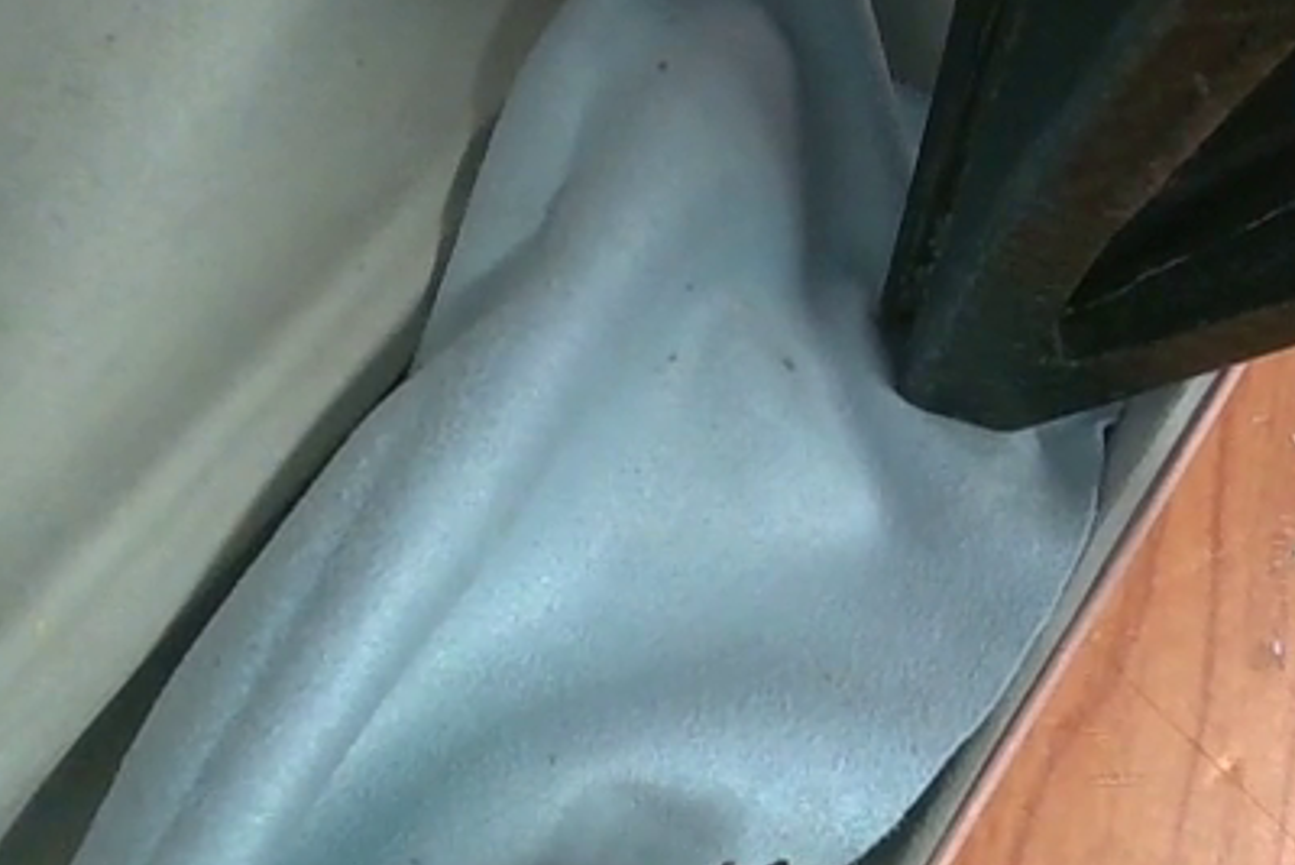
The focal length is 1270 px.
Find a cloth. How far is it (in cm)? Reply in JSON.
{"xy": [642, 600], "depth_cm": 11.0}
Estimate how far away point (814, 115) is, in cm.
12.5
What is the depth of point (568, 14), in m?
0.111
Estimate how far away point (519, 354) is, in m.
0.100
